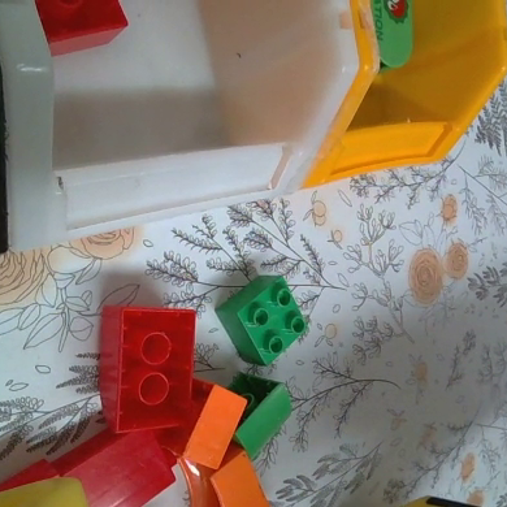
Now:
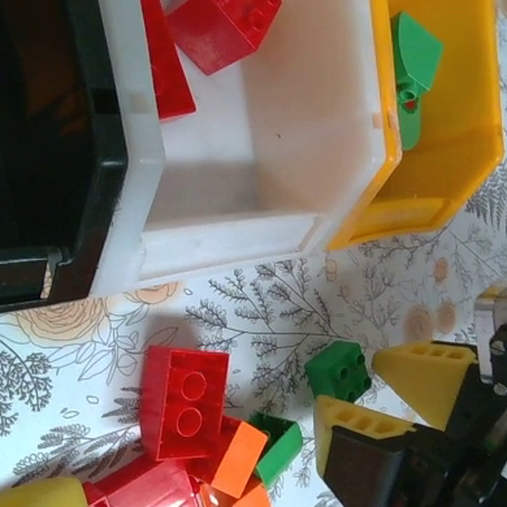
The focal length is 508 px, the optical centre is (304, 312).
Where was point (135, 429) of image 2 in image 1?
[97, 399]
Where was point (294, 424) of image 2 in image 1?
[280, 385]
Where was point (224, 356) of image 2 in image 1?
[189, 313]
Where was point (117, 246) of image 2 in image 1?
[24, 185]
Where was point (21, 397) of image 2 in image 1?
out of view
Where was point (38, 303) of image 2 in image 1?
out of view
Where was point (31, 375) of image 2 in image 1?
out of view
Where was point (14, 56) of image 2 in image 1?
out of view
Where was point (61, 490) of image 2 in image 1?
on the gripper
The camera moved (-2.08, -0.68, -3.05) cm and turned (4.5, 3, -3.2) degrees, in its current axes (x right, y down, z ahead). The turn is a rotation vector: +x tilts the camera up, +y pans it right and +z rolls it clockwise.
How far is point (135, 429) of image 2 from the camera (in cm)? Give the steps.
Same point in image 1: (97, 399)
Lens distortion: small
Corrected for the turn = (97, 399) rotated by (-4.5, -3, 3.2) degrees = (56, 430)
Shift in x = 56 - 135 = -79 px
Pixels from centre = 56 - 304 = -248 px
Depth = (focal length * move right - pixels from centre * move ahead) / shift = (508 * (-2.08) - (-248) * (-3.05)) / (-79) = (-1056.64 - 756.4) / (-79) = -1813.04 / (-79) = 22.9 cm
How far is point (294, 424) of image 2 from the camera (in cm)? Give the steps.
Same point in image 1: (280, 385)
Lens distortion: small
Corrected for the turn = (280, 385) rotated by (-4.5, -3, 3.2) degrees = (247, 424)
Shift in x = 247 - 294 = -47 px
Pixels from centre = 247 - 304 = -57 px
Depth = (focal length * move right - pixels from centre * move ahead) / shift = (508 * (-2.08) - (-57) * (-3.05)) / (-47) = (-1056.64 - 173.85) / (-47) = -1230.49 / (-47) = 26.2 cm
